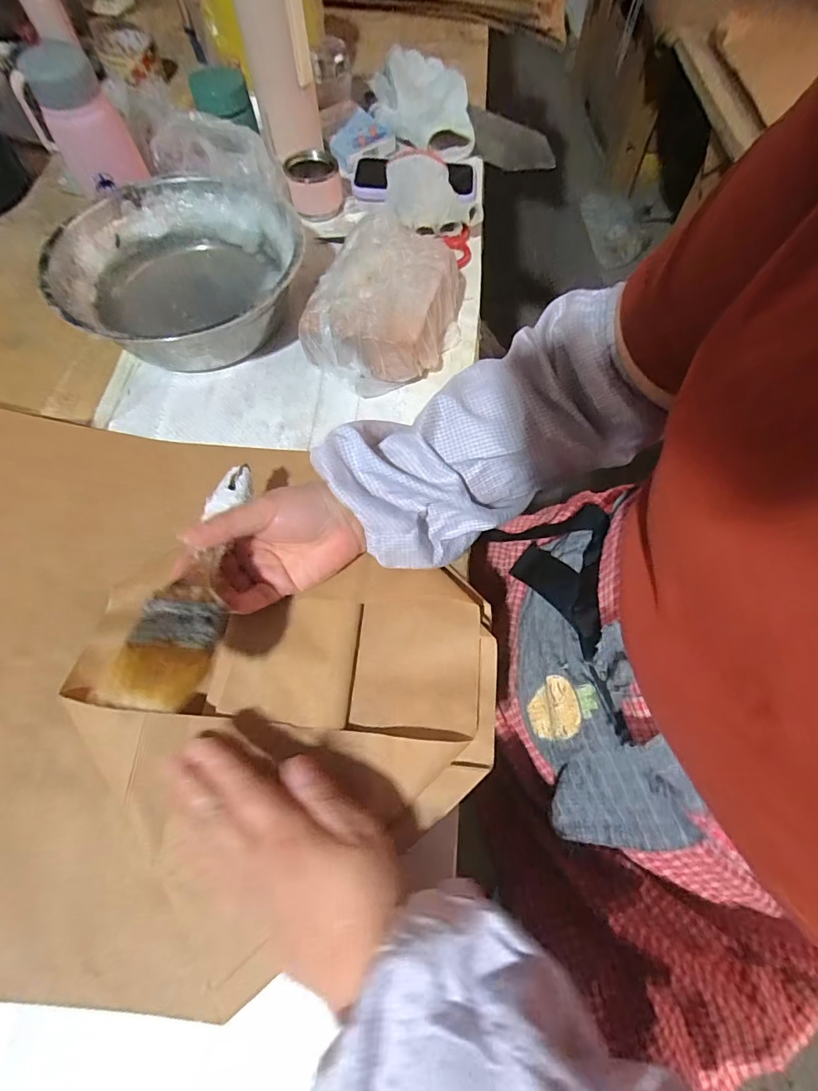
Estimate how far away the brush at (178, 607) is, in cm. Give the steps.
Opposite edges: (248, 466), (100, 704)
Physical size across the view: about 17.6 cm
Size in the image = sqrt((248 - 100)^2 + (704 - 466)^2) = 280 px
Focal length: about 450 px
Distance = focal length * physical size / size in the image = 450 * 17.6 / 280 = 28.3 cm
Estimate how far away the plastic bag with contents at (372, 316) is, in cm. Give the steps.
Opposite edges: (436, 236), (356, 394)
Physical size across the view: about 17.5 cm
Size in the image = sqrt((436 - 356)^2 + (394 - 236)^2) = 177 px
Distance = focal length * physical size / size in the image = 450 * 17.5 / 177 = 44.5 cm
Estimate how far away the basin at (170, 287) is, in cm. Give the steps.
Opposite edges: (37, 264), (301, 264)
Physical size across the view: about 26.7 cm
Size in the image = 301 - 37 = 264 px
Distance = focal length * physical size / size in the image = 450 * 26.7 / 264 = 45.5 cm
